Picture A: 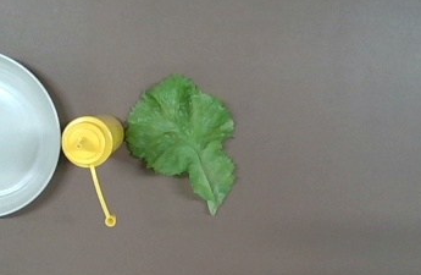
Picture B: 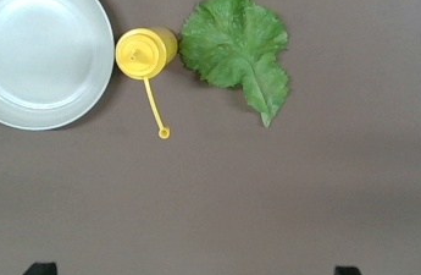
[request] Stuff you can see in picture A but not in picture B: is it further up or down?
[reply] up
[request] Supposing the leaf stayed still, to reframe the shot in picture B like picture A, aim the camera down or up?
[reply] up
